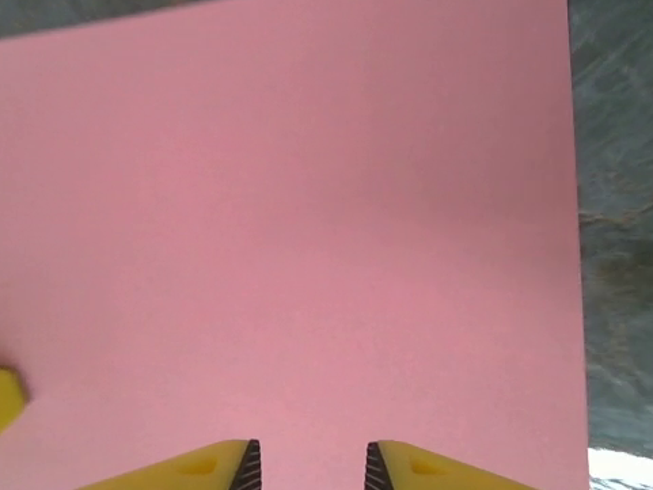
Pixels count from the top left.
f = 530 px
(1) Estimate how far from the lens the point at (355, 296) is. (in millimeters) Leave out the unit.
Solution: 157
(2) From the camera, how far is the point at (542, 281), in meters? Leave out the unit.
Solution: 0.127
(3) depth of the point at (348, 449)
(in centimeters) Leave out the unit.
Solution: 16.6
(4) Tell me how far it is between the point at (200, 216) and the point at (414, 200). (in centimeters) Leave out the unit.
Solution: 6.9
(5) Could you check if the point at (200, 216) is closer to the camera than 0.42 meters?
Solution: yes
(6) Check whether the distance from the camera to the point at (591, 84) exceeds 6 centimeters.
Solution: yes
